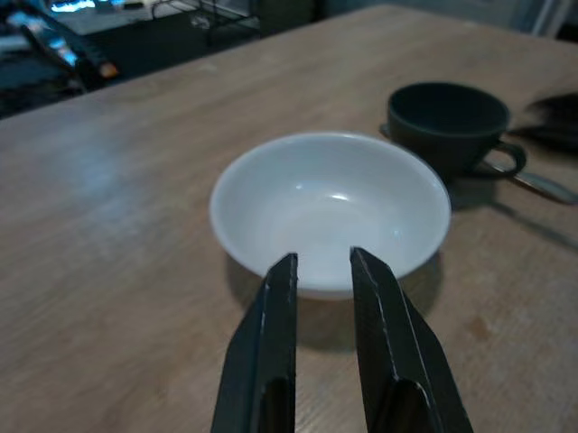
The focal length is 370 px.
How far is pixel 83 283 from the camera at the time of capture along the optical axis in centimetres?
25.7

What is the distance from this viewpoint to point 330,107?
17.29 inches

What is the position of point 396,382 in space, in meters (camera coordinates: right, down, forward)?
(0.017, 0.029, 0.064)

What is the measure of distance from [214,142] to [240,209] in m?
0.16

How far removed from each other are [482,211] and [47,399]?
317mm

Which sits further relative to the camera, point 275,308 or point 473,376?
point 473,376

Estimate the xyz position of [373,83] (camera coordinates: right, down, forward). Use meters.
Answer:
(0.098, -0.170, 0.484)

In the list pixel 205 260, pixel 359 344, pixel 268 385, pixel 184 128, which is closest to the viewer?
pixel 268 385

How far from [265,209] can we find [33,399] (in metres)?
0.18

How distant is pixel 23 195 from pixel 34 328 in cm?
16.1

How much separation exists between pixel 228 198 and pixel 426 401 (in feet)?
0.69

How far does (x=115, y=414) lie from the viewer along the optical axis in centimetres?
19.3

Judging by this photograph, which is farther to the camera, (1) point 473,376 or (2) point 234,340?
(1) point 473,376

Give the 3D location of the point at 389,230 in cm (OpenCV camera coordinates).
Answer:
(6.7, 1.2, 27.2)

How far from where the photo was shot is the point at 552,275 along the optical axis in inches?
9.77

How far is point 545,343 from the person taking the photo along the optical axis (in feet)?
0.70

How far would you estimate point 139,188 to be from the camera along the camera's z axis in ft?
1.10

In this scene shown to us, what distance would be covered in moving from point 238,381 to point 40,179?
379 mm

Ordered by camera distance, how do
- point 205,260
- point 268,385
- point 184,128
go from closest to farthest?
point 268,385
point 205,260
point 184,128

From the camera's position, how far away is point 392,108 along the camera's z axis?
31.3 centimetres

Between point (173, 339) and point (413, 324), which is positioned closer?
point (413, 324)

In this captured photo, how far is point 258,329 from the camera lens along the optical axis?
0.07m

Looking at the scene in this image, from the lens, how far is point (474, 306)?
0.23 meters
